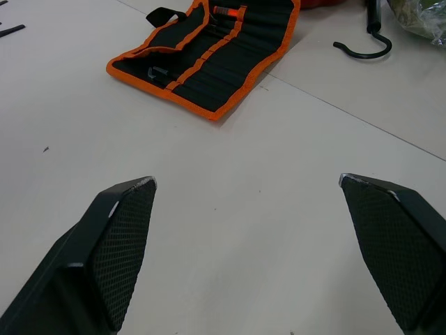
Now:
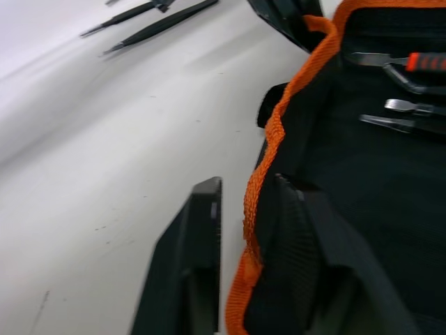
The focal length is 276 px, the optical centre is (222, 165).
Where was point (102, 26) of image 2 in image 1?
out of view
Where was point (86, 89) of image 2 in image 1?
out of view
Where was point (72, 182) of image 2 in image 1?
out of view
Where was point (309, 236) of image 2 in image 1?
on the gripper
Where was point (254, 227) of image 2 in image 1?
on the gripper
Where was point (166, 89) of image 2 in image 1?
out of view
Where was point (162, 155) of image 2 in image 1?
out of view
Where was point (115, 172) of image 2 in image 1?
out of view
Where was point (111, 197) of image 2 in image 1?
out of view
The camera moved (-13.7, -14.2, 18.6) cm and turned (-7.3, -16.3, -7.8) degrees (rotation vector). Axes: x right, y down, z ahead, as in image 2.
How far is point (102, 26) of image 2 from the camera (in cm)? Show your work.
Same point in image 1: out of view, so can't triangulate
Depth ≈ 28.4 cm
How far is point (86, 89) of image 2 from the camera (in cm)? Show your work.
Same point in image 1: out of view, so can't triangulate
Depth ≈ 23.4 cm
